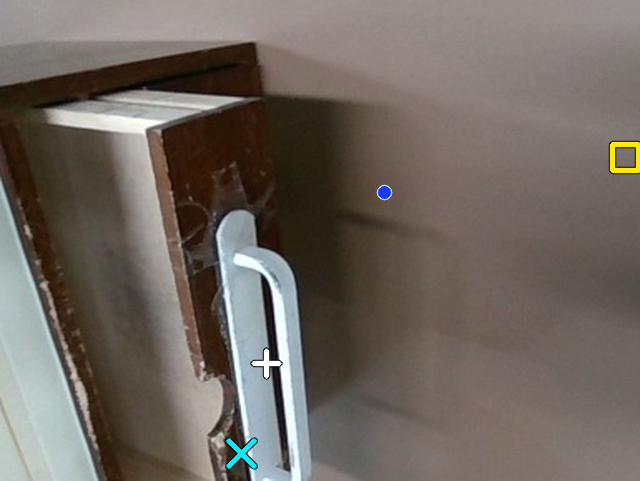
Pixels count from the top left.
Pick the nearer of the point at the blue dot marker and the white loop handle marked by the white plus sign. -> the white loop handle marked by the white plus sign
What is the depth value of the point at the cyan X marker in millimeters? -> about 402 millimetres
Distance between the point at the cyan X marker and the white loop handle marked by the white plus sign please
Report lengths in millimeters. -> about 61 millimetres
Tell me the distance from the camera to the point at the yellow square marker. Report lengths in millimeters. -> about 367 millimetres
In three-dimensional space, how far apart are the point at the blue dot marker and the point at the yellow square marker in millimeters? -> about 171 millimetres
